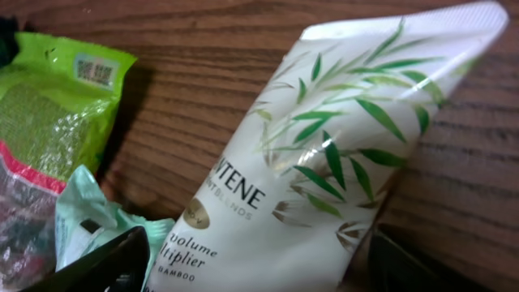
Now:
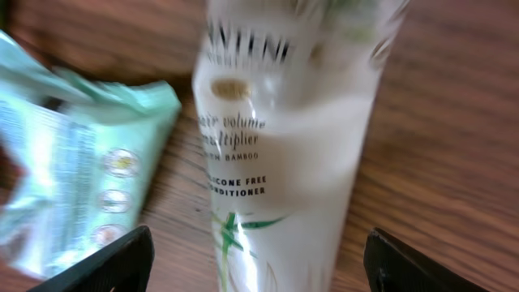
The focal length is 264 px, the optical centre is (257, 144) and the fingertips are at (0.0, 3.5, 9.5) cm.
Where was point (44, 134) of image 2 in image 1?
[74, 249]
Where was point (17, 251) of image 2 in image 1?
out of view
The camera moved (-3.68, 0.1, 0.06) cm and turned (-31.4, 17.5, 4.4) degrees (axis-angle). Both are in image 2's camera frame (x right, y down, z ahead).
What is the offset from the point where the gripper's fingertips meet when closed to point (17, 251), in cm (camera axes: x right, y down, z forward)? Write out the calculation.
Same point in image 1: out of view, so can't triangulate
Estimated depth ≈ 12.0 cm
Right of the camera = (x − centre x) × depth ÷ focal length = (17 − 257) × 12.0 ÷ 264 = -10.9 cm
Down from the camera = (y − centre y) × depth ÷ focal length = (251 − 144) × 12.0 ÷ 264 = 4.9 cm
From the fingertips = (right, down, depth) − fingertips = (-10.9, 4.9, 12.0) − (0.0, 3.5, 9.5) = (-10.9, 1.4, 2.5) cm
Would closing now pinch that exact spot? no
